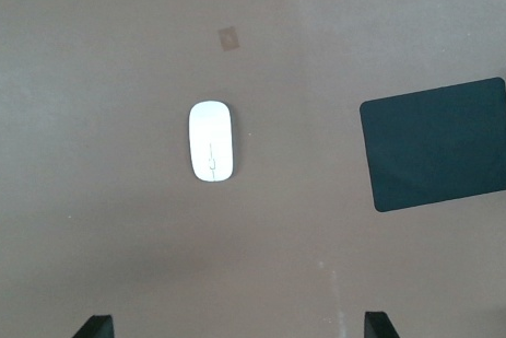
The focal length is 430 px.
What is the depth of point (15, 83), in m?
0.596
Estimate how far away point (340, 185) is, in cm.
61.5
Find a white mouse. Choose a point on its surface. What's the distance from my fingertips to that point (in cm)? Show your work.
Where the fingertips would meet: at (241, 321), depth ≈ 16.4 cm
White mouse: at (210, 117), depth ≈ 59.3 cm
Forward = object depth - fingertip depth = 59.3 - 16.4 = 42.9 cm
Right of the fingertips ≈ -7.0 cm
Down from the fingertips ≈ -12.3 cm
Total distance = √(forward² + right² + down²) = √(42.9² + (-7.0)² + (-12.3)²) = 45.2 cm
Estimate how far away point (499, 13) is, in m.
0.583
